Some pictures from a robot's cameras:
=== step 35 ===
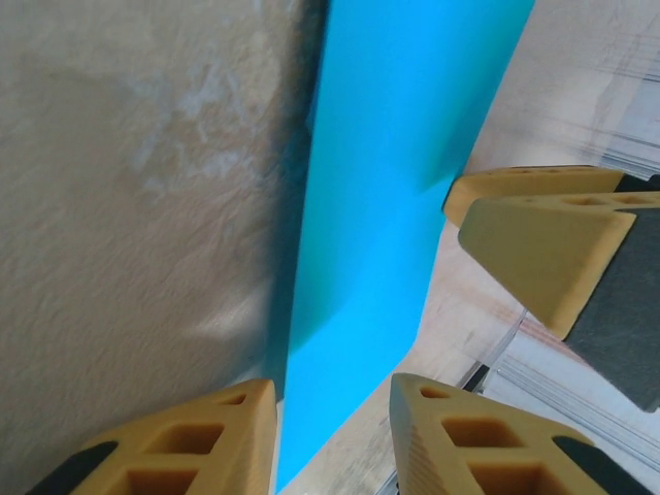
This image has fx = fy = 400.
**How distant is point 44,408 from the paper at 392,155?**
Around 90 millimeters.

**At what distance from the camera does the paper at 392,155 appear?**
Depth: 106 millimeters.

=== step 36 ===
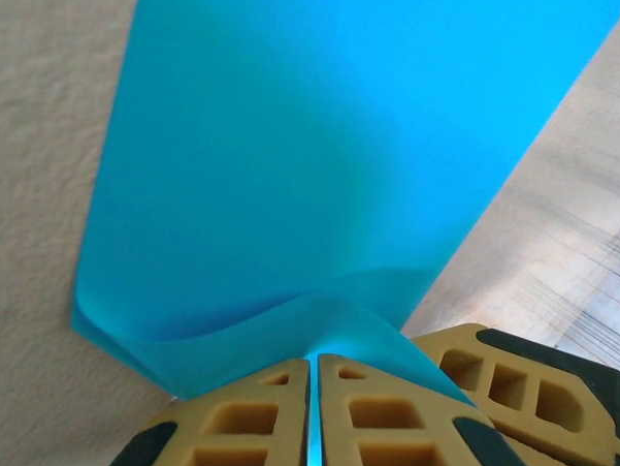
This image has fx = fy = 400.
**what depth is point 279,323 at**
Its depth is about 80 millimeters.

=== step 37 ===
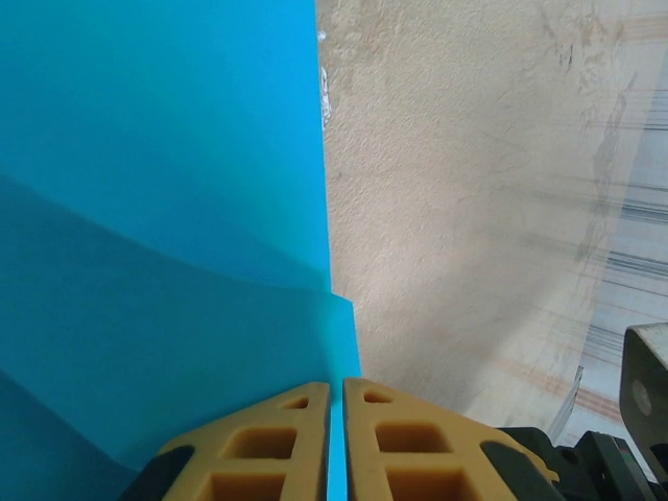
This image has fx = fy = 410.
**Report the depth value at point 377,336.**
It's about 128 millimeters away.

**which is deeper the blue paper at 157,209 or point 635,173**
I think point 635,173.

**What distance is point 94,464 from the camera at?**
Point 94,464 sits about 60 millimeters away.

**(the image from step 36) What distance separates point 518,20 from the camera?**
It's 75 millimeters away.

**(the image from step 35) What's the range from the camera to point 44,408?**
Roughly 61 millimeters from the viewpoint.

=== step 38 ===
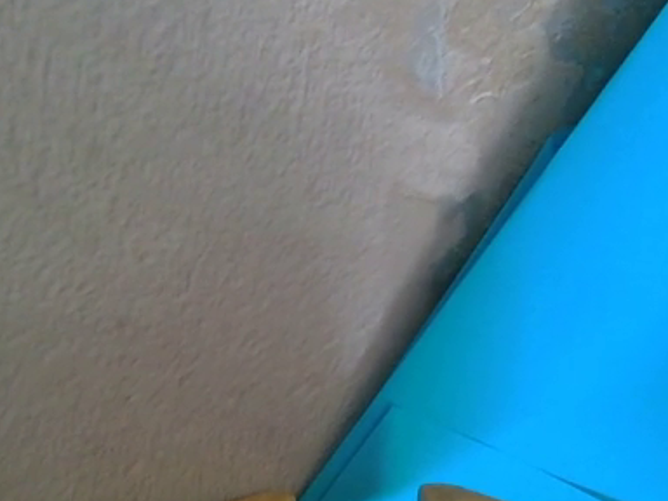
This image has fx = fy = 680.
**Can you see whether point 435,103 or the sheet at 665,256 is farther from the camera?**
I think the sheet at 665,256.

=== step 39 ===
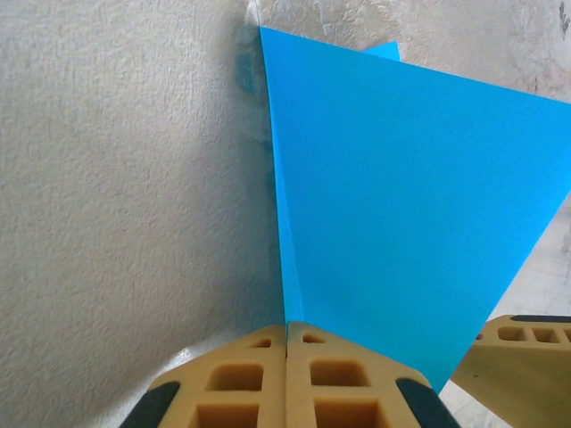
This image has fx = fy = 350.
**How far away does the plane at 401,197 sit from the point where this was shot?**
103 millimeters.

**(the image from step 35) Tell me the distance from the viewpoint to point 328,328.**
The depth is 121 millimeters.

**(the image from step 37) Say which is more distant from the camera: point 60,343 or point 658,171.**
Point 658,171, I'd say.

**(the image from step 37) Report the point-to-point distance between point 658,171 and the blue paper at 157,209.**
My estimate is 636 millimeters.

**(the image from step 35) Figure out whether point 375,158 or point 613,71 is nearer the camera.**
Point 375,158 is in front.

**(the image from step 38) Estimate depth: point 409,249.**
The depth is 90 millimeters.

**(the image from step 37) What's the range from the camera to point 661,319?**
That's 542 millimeters.

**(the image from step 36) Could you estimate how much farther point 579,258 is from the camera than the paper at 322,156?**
219 millimeters behind.

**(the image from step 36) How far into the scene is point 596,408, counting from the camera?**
Its depth is about 99 millimeters.

